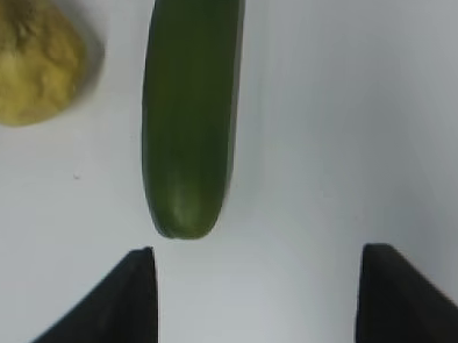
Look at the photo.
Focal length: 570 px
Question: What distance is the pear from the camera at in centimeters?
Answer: 27cm

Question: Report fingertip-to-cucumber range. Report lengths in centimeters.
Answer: 19cm

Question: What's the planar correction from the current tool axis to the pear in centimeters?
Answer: 11cm to the left; 1cm up

